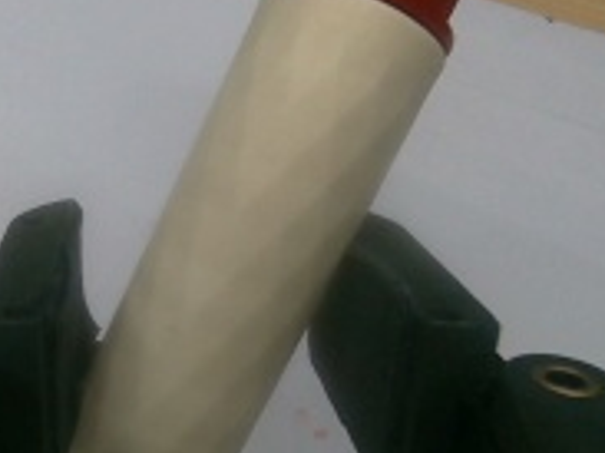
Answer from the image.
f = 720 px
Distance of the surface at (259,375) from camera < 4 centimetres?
no
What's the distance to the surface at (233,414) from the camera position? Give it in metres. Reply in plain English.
The distance from the camera to the surface at (233,414) is 0.088 metres.
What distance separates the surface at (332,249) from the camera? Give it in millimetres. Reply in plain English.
The camera is separated from the surface at (332,249) by 89 millimetres.
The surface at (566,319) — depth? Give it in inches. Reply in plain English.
From the lens, the surface at (566,319) is about 8.3 inches away.
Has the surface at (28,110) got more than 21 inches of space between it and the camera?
no
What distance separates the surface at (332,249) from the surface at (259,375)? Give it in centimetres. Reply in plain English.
A string stretched from the surface at (332,249) to the surface at (259,375) would measure 1.8 centimetres.
